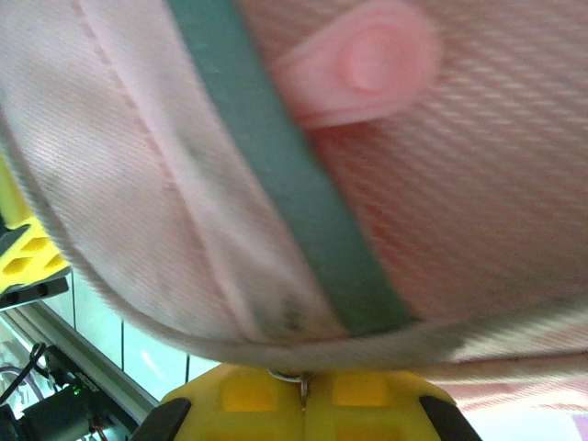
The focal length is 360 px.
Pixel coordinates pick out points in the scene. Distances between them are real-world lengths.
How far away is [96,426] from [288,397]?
0.467 m

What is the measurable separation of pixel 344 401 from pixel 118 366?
0.407 metres

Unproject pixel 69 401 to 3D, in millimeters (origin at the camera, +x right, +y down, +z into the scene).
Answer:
(-261, 206, 418)

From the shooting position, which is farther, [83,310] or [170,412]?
[83,310]

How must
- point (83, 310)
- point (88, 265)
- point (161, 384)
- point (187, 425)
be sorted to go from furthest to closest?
point (83, 310)
point (161, 384)
point (88, 265)
point (187, 425)

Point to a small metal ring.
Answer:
(286, 377)

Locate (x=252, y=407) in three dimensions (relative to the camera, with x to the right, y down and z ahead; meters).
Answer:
(-0.007, 0.033, 0.065)

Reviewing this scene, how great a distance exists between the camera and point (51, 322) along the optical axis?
1.567ft

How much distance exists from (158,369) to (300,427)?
1.112 ft

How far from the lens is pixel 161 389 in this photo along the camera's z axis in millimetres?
354

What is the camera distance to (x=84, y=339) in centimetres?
43.4

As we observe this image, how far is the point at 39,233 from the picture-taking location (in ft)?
0.360

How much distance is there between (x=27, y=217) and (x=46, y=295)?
8.7cm

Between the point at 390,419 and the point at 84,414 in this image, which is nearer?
the point at 390,419

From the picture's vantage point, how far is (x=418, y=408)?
59 mm

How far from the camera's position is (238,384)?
7.0 cm

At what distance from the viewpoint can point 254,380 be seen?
0.071 m

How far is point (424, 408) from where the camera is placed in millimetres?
59

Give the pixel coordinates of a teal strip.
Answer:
(276,165)
